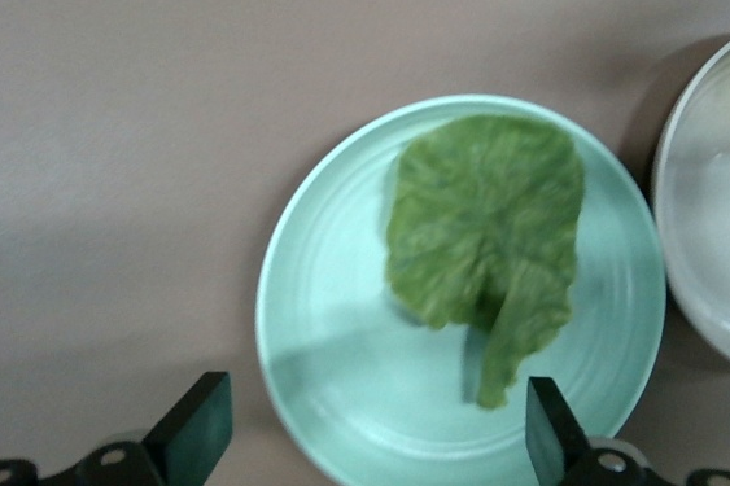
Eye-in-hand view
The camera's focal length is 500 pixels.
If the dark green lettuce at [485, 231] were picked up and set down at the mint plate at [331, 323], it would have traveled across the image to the left.
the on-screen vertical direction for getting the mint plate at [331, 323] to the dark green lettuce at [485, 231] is up
